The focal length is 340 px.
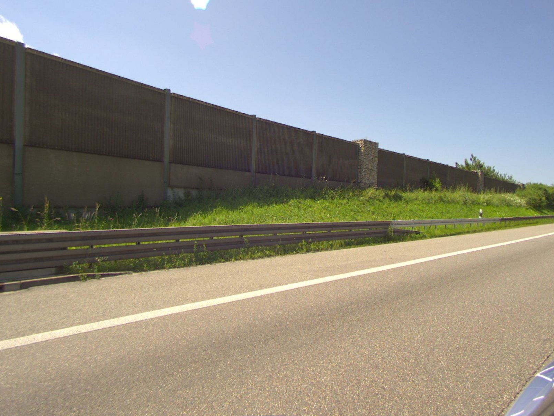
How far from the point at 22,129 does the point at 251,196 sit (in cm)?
892

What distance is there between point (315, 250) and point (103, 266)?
6.38m

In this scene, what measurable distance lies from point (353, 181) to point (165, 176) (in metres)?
14.4

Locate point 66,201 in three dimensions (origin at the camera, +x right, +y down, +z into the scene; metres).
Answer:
(-6.72, -0.21, 10.85)

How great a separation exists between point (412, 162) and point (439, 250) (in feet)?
67.3

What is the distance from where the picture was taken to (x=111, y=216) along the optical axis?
38.1 feet

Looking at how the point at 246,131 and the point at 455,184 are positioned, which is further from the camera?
the point at 455,184

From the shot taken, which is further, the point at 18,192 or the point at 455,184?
the point at 455,184

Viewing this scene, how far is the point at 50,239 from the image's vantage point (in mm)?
6723

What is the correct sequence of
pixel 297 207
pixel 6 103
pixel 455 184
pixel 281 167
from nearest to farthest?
pixel 6 103, pixel 297 207, pixel 281 167, pixel 455 184

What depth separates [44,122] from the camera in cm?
1032

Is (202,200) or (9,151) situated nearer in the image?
(9,151)

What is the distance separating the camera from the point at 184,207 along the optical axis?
524 inches

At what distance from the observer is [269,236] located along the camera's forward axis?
1042 centimetres

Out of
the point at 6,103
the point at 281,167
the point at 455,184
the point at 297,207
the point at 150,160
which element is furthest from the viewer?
the point at 455,184

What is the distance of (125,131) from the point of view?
40.5 feet

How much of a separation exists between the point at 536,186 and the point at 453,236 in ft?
173

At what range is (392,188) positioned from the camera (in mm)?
25819

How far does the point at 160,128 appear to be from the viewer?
13.5 metres

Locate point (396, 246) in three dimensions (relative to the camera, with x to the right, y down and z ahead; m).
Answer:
(4.40, 1.35, 12.71)

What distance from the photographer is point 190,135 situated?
14.6 meters

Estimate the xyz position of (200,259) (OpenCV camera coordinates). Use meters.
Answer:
(-1.94, 1.26, 8.68)

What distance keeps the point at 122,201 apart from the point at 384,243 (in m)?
10.1
